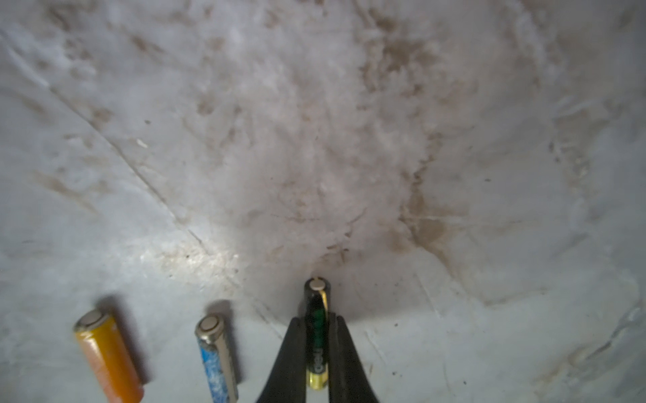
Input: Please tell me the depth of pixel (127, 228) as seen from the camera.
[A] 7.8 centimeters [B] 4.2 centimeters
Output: A
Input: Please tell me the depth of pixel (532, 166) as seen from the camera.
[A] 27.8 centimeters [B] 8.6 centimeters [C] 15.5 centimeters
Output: B
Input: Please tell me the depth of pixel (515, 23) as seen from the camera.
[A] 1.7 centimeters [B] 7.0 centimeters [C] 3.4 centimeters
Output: B
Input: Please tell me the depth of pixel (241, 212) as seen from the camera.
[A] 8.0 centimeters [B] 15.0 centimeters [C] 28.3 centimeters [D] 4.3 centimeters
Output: A
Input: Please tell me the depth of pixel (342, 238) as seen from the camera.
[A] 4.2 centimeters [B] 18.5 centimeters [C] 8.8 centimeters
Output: C
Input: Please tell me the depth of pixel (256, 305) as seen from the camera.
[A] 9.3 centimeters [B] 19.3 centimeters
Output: A
